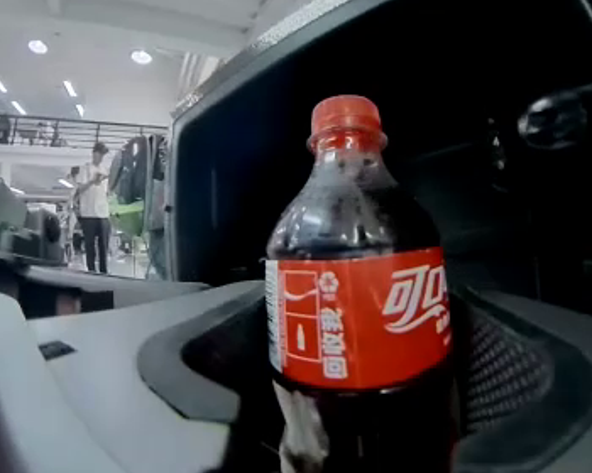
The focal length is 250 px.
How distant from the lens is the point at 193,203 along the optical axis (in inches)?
10.36

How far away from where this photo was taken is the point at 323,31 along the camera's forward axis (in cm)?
12.0

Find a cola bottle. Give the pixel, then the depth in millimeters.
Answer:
(357, 358), 70 millimeters

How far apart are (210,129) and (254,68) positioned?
0.091m

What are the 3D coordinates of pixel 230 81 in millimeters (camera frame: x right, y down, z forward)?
(-59, -120, 185)

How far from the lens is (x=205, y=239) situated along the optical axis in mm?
273

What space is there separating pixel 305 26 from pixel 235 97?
8.4 centimetres

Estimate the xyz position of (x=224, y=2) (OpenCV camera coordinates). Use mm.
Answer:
(-832, -2075, 1785)

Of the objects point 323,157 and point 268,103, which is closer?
point 323,157

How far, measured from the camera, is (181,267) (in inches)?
10.41

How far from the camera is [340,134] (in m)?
0.083

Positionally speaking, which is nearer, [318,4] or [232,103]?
[318,4]

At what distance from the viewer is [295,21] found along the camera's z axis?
0.131 m

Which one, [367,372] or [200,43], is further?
[200,43]

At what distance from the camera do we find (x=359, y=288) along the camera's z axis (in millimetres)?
67

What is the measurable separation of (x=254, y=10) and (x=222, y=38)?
464 mm

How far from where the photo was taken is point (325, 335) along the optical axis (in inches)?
2.83
